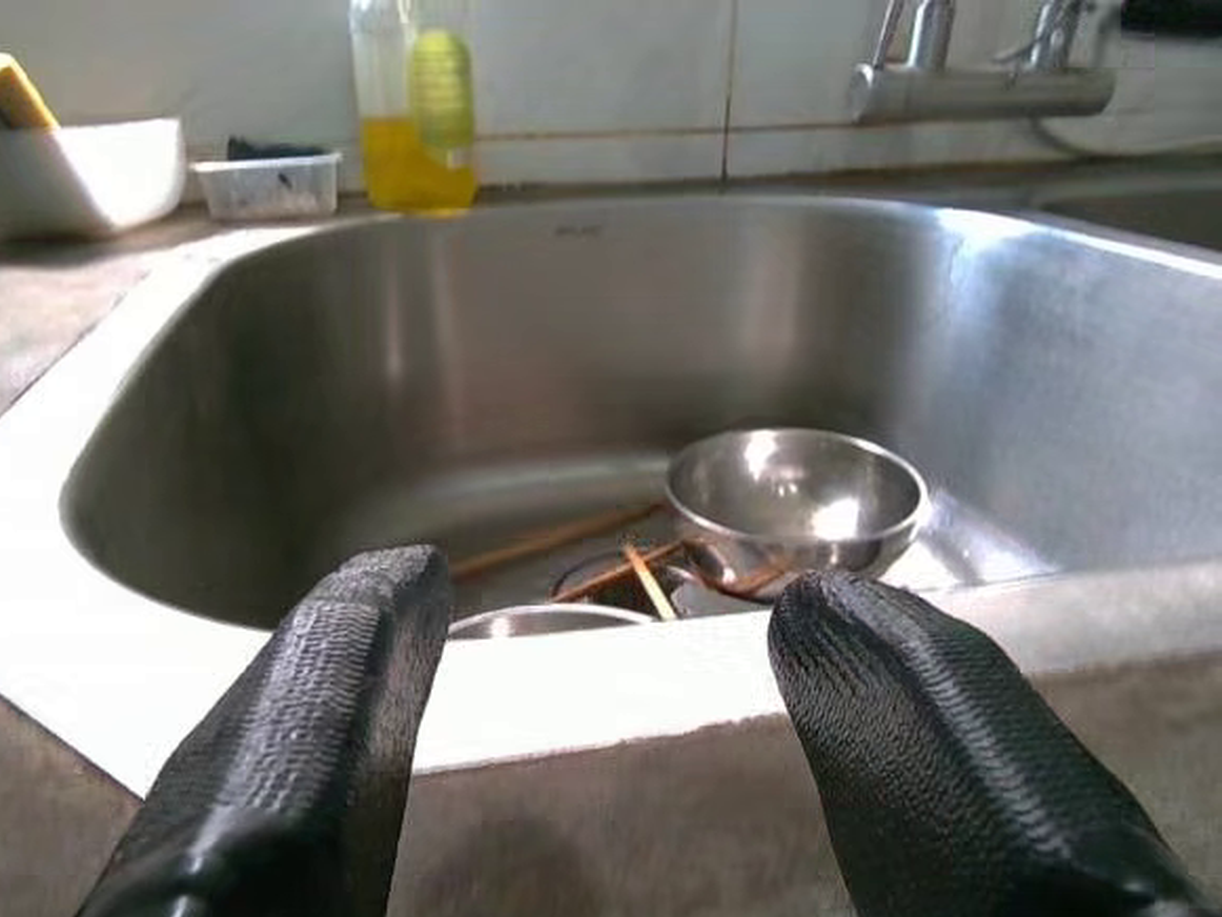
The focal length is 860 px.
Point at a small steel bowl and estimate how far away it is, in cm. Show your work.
Location: (775, 503)
Opposite edges: (678, 533), (917, 474)
Apparent size = sqrt((917 - 678)**2 + (533 - 474)**2) = 246 px
Real size ~ 14.6 cm
Distance = focal length * real size / apparent size = 860 * 14.6 / 246 = 51.0 cm
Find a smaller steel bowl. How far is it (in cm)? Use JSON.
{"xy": [541, 619], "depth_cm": 44.5}
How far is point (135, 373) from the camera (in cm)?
27.5
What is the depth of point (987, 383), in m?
0.49
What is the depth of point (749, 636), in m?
0.14
